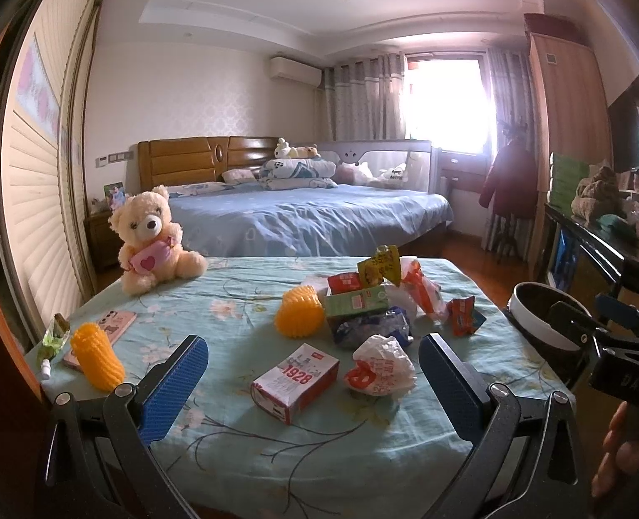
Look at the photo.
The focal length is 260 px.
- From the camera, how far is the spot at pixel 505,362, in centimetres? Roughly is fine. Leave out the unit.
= 26
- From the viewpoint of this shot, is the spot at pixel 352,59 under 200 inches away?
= yes
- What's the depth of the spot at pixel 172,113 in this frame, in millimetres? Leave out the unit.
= 1992
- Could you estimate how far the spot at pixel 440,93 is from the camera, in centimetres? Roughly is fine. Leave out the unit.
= 229
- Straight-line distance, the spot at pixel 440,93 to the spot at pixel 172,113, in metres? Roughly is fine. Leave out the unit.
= 2.95
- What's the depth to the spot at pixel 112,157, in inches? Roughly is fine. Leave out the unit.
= 66
